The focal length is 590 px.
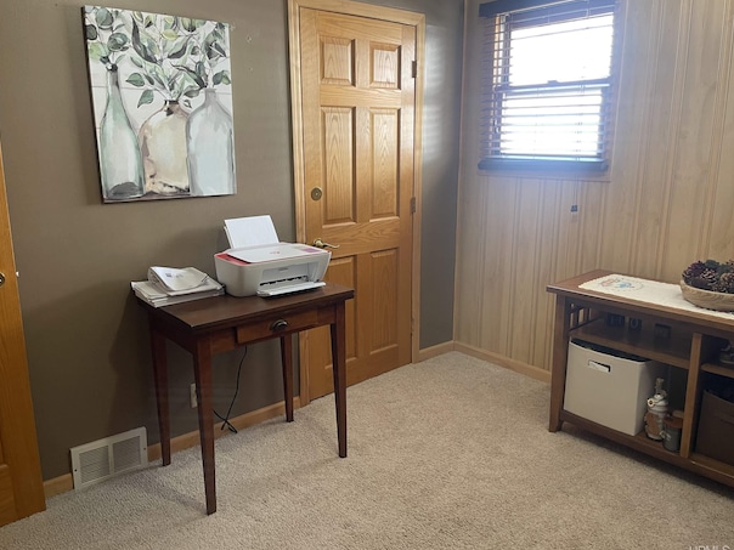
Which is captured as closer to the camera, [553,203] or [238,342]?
[238,342]

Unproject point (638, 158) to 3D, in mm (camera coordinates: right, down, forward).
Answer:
(1310, -563, 2847)

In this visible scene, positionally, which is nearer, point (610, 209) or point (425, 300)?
point (610, 209)

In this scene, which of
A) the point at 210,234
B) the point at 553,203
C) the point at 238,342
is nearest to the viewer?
the point at 238,342

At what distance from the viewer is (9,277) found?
207 cm

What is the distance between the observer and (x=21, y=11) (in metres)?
2.03

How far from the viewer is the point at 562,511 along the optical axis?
223 cm

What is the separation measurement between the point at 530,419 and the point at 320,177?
1.61 m

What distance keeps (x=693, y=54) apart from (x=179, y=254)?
2.41 m

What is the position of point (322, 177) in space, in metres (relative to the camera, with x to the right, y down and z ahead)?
(-0.22, -0.49, 2.99)

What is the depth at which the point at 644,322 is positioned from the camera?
2823 millimetres

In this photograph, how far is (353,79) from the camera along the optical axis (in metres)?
3.02

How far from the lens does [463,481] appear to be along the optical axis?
2441mm

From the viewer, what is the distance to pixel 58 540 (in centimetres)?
210

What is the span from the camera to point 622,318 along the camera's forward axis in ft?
9.29

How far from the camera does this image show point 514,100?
3.33 metres

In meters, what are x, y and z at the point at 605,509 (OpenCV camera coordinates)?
(0.91, 0.89, 2.25)

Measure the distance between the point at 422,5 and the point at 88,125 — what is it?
1.94m

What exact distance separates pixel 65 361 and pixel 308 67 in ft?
5.50

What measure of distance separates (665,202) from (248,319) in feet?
6.55

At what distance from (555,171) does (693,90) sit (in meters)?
0.75

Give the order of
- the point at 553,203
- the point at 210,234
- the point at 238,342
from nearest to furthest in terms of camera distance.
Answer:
the point at 238,342, the point at 210,234, the point at 553,203

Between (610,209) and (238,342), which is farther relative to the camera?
(610,209)
